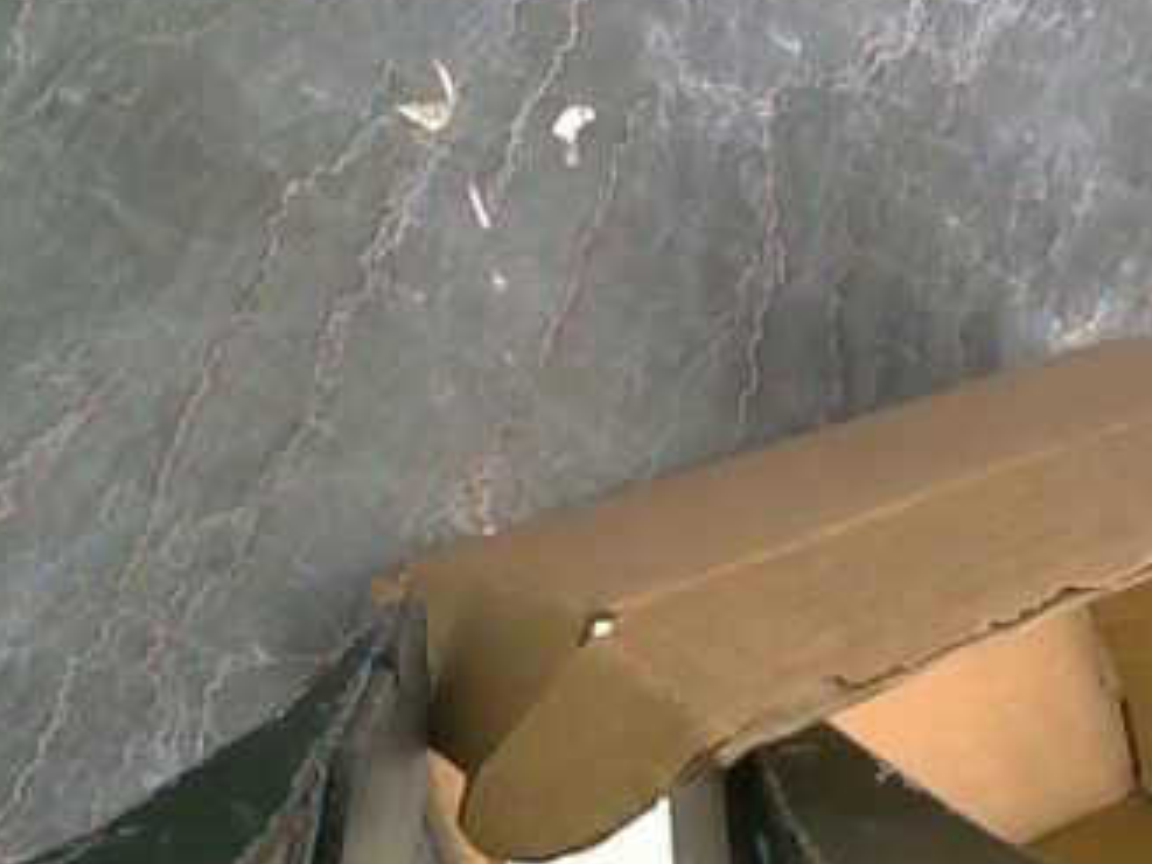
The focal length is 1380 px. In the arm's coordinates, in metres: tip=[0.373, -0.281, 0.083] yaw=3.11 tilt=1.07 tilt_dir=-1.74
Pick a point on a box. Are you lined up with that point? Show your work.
Box: pixel (964, 575)
Where the gripper would land if it went straight down: (539, 633)
Offset right in the picture: about 0.023 m
Offset up in the picture: about 0.002 m
Picture right, in the arm's axes = (cos(yaw), sin(yaw)) = (cos(3.11), sin(3.11)) = (-1.000, 0.032)
Picture up, in the arm's axes = (-sin(yaw), cos(yaw)) = (-0.032, -1.000)
Move = offset right * picture right + offset up * picture up = 0.023 * (-1.000, 0.032) + 0.002 * (-0.032, -1.000) = (-0.023, -0.001) m
Target = tip + move = (0.373, -0.281) + (-0.023, -0.001) = (0.350, -0.282) m
Distance to move = sqrt((-0.023)^2 + (-0.001)^2) = 0.023 m
Lined up (within 0.02 m)? 0.023 >= 0.02, so no
